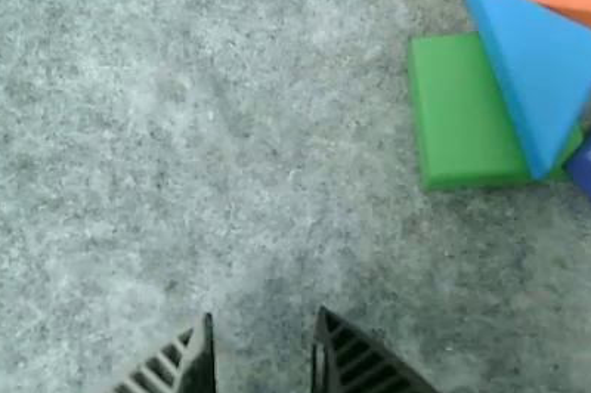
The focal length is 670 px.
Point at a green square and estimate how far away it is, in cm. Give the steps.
Location: (469, 147)
Edge pixels: (459, 34), (478, 185)
Span in the image = √((478 - 459)² + (185 - 34)²) = 152 px
True span ≈ 3.4 cm
Distance = focal length × true span / span in the image = 670 × 3.4 / 152 = 15.0 cm
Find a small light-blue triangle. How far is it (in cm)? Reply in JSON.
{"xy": [547, 58], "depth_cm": 13.7}
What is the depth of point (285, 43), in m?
0.160
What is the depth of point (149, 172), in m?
0.155
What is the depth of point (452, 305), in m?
0.144
